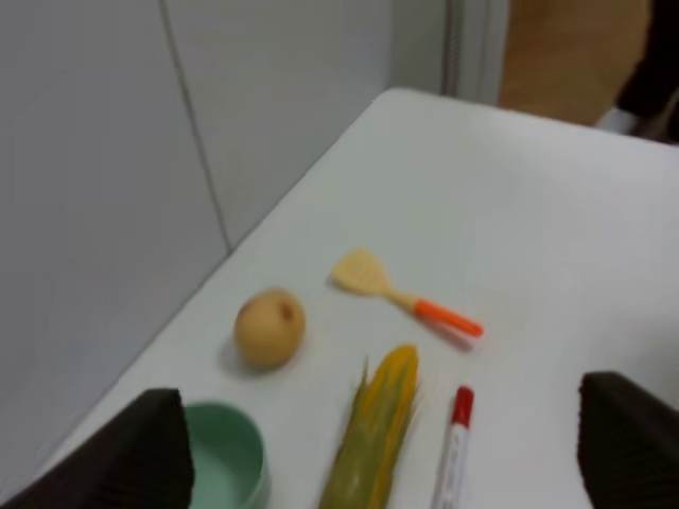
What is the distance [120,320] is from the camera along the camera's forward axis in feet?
2.017

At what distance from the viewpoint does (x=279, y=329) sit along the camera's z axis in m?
0.620

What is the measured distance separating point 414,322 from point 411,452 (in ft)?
0.497

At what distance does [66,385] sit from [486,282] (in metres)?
0.436

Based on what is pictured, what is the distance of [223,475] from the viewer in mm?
517

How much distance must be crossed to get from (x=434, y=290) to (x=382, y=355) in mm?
109

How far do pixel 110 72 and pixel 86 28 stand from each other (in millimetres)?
42

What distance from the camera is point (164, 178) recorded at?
0.620m

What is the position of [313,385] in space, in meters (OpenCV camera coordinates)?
(-0.024, 0.132, 0.630)

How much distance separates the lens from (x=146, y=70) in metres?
0.556

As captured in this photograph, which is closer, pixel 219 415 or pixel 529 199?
pixel 219 415

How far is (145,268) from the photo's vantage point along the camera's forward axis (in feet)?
2.077

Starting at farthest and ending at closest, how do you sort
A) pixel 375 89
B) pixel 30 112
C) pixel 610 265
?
1. pixel 375 89
2. pixel 610 265
3. pixel 30 112

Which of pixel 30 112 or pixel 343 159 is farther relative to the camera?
pixel 343 159

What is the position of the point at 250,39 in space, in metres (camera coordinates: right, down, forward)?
(-0.091, -0.221, 0.679)

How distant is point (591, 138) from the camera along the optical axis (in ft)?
3.006

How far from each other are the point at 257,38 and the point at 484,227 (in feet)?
1.128

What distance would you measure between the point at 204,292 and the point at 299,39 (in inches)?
12.57

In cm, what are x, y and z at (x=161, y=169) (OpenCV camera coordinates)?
(-16.7, -7.7, 61.1)

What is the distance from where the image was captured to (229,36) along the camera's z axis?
0.644 m

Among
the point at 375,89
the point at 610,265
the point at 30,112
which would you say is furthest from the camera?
the point at 375,89

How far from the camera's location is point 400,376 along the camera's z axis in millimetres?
593

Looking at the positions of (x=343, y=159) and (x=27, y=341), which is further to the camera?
(x=343, y=159)
